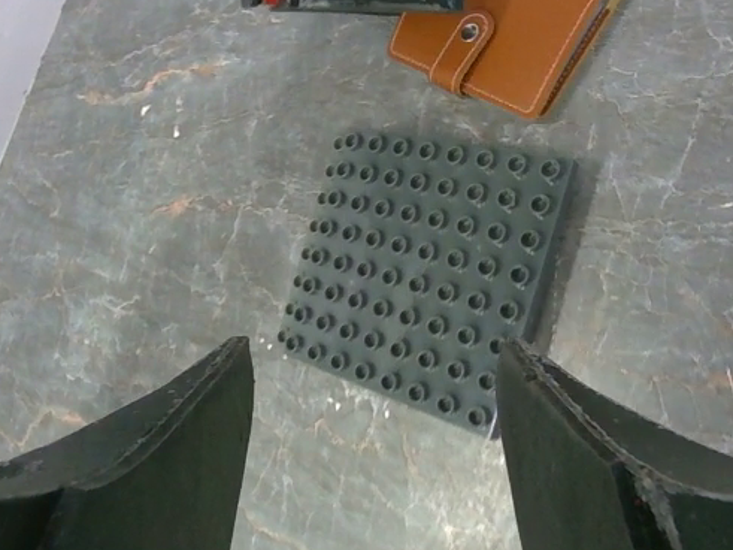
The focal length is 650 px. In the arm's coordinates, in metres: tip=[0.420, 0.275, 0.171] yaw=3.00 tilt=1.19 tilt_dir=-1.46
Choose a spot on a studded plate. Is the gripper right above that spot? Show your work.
Studded plate: at (424, 274)
Going straight down, the gripper lands at: (569, 386)
Gap right in the image: about -0.060 m
Gap up in the image: about 0.053 m
Image right, in the arm's axes = (cos(yaw), sin(yaw)) = (cos(3.00), sin(3.00)) = (-0.990, 0.141)
Image up, in the arm's axes = (-sin(yaw), cos(yaw)) = (-0.141, -0.990)
Move = gap right * image right + gap up * image up = -0.060 * (-0.990, 0.141) + 0.053 * (-0.141, -0.990) = (0.052, -0.061) m
Goal = tip + move = (0.420, 0.275) + (0.052, -0.061) = (0.472, 0.214) m
Distance to move = sqrt(0.052^2 + (-0.061)^2) = 0.080 m
Lined up (within 0.02 m)? 0.080 >= 0.02, so no
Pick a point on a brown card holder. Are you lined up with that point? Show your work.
Brown card holder: at (500, 53)
Going straight down, the gripper lands at: (569, 386)
Gap right in the image: about -0.017 m
Gap up in the image: about 0.158 m
Image right, in the arm's axes = (cos(yaw), sin(yaw)) = (cos(3.00), sin(3.00)) = (-0.990, 0.141)
Image up, in the arm's axes = (-sin(yaw), cos(yaw)) = (-0.141, -0.990)
Move = gap right * image right + gap up * image up = -0.017 * (-0.990, 0.141) + 0.158 * (-0.141, -0.990) = (-0.005, -0.159) m
Goal = tip + move = (0.420, 0.275) + (-0.005, -0.159) = (0.415, 0.116) m
Distance to move = sqrt((-0.005)^2 + (-0.159)^2) = 0.159 m
Lined up (within 0.02 m)? 0.159 >= 0.02, so no
